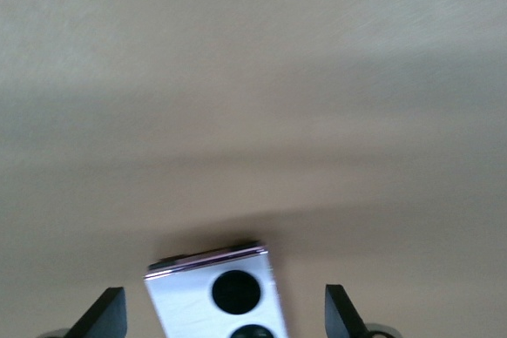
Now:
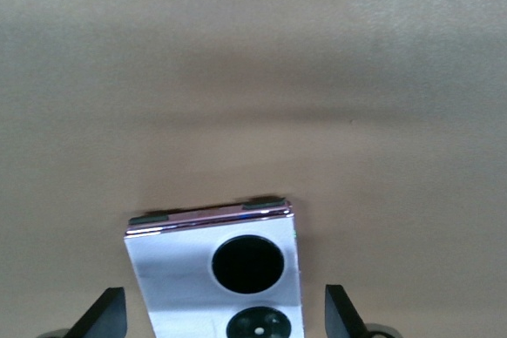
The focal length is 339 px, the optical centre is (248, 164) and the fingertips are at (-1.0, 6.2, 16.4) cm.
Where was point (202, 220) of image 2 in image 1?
[201, 262]
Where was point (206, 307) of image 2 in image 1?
[210, 328]
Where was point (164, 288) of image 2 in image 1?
[176, 315]
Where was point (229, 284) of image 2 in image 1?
[224, 308]
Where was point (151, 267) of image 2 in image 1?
[166, 300]
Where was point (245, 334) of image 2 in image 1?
out of view
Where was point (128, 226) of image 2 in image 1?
[148, 271]
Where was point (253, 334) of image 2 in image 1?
out of view
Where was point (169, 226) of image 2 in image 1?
[177, 268]
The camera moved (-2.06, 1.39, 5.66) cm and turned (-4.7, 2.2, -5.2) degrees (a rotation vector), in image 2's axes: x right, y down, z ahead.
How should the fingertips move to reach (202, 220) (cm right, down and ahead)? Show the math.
In image 1: (201, 262)
Lens distortion: small
With the camera's turn undone = (201, 262) rotated by (4.7, -2.2, 5.2) degrees = (181, 228)
Shift in x = 181 − 202 = -21 px
Pixels from centre = 181 − 248 = -67 px
Depth = (focal length × move right − pixels from centre × move ahead) / shift = (339 × (-2.06) − (-67) × 5.66) / (-21) = (-698.34 − (-379.22)) / (-21) = -319.12 / (-21) = 15.2 cm
Right of the camera = (x − centre x) × depth / focal length = (202 − 248) × 15.2 / 339 = -2.1 cm
Down from the camera = (y − centre y) × depth / focal length = (220 − 164) × 15.2 / 339 = 2.5 cm
From the fingertips = (right, down, depth) − fingertips = (-2.1, 2.5, 15.2) − (-1.0, 6.2, 16.4) = (-1.1, -3.7, -1.2) cm
Is that point where the fingertips would close? no
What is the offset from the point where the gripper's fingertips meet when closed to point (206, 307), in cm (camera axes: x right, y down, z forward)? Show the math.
In image 1: (210, 328)
Lens distortion: small
With the camera's turn undone = (210, 328) rotated by (4.7, -2.2, 5.2) degrees = (185, 291)
Shift in x = 185 − 206 = -21 px
Pixels from centre = 185 − 248 = -63 px
Depth = (focal length × move right − pixels from centre × move ahead) / shift = (339 × (-2.06) − (-63) × 5.66) / (-21) = (-698.34 − (-356.58)) / (-21) = -341.76 / (-21) = 16.3 cm
Right of the camera = (x − centre x) × depth / focal length = (206 − 248) × 16.3 / 339 = -2.0 cm
Down from the camera = (y − centre y) × depth / focal length = (307 − 164) × 16.3 / 339 = 6.9 cm
From the fingertips = (right, down, depth) − fingertips = (-2.0, 6.9, 16.3) − (-1.0, 6.2, 16.4) = (-1.0, 0.7, -0.1) cm
Is that point where the fingertips would close? yes
